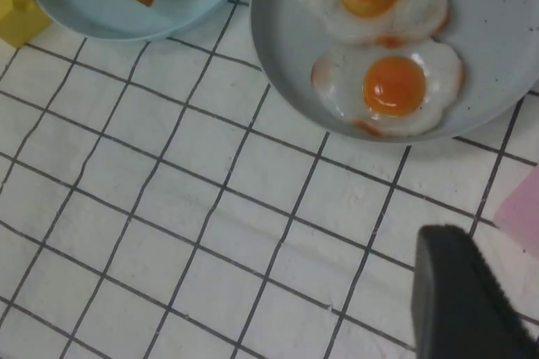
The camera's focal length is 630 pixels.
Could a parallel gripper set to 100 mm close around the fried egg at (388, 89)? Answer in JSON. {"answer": true}
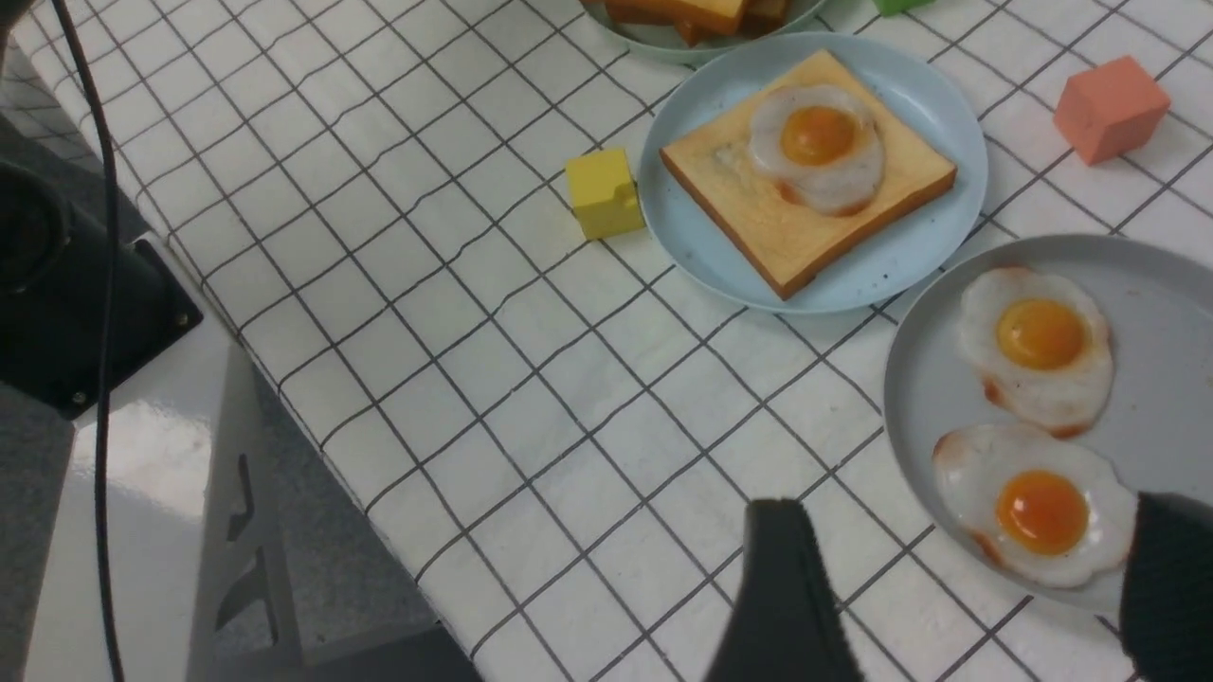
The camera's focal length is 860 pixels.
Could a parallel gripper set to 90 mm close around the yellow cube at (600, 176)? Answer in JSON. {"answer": true}
